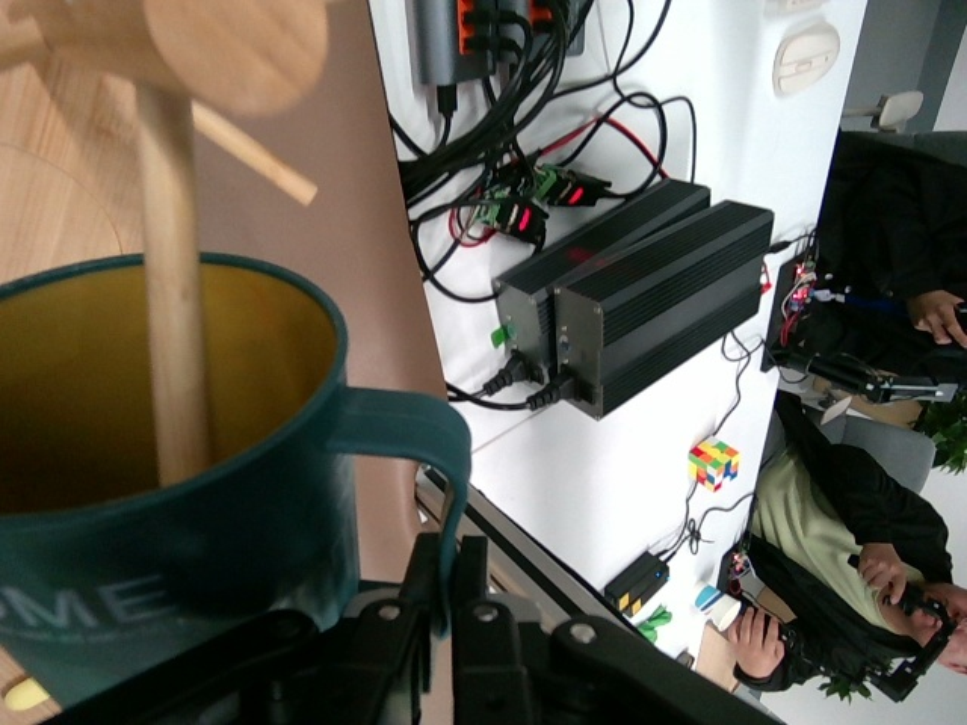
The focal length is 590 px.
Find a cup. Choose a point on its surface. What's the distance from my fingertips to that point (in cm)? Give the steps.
Where the fingertips would meet: at (451, 590), depth ≈ 16.4 cm
Cup: at (713, 603), depth ≈ 121.4 cm
Forward = object depth − fingertip depth = 121.4 − 16.4 = 105.0 cm
Right of the fingertips ≈ 48.1 cm
Down from the fingertips ≈ 42.7 cm
Distance = √(forward² + right² + down²) = √(105.0² + 48.1² + 42.7²) = 123.1 cm
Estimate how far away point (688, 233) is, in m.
0.534
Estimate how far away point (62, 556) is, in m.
0.093
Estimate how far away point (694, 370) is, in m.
0.847
